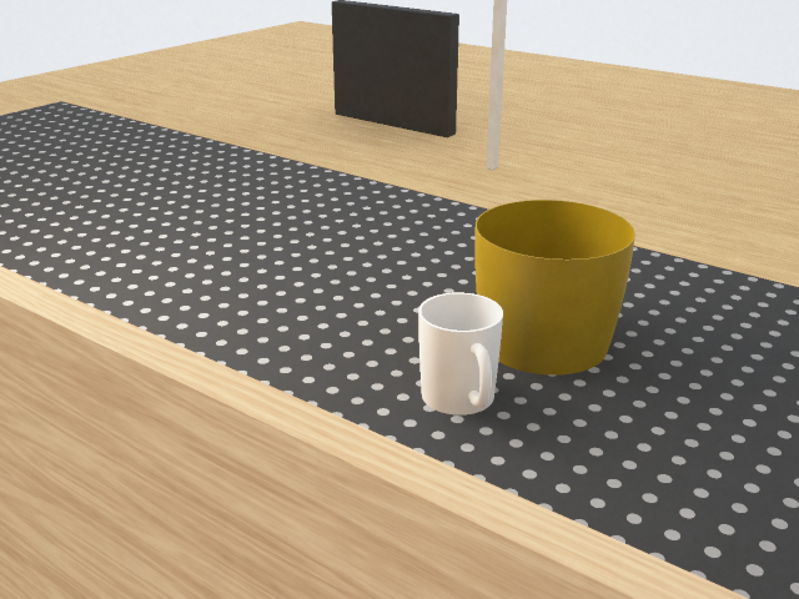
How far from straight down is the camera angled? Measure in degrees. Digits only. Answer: 63
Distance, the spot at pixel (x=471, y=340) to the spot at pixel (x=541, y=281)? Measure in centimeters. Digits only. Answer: 9
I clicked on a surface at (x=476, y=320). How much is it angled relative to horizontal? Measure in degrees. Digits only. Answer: 88
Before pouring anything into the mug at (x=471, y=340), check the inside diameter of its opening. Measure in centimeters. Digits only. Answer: 7
